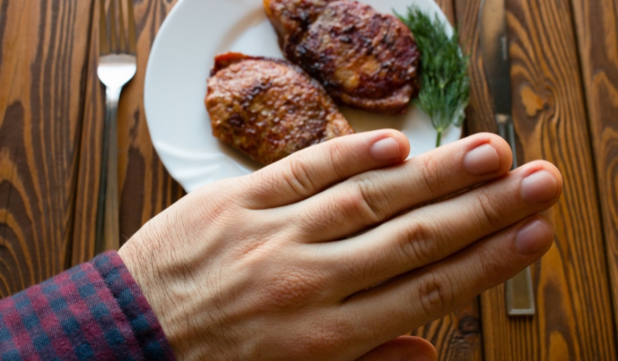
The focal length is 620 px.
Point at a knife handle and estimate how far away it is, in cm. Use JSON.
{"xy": [524, 278], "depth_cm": 40.8}
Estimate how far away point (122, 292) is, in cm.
30.4
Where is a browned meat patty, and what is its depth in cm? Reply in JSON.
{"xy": [269, 107], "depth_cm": 42.2}
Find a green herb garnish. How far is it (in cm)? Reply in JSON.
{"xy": [439, 71], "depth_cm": 42.8}
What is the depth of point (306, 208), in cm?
32.3
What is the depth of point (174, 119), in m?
0.42
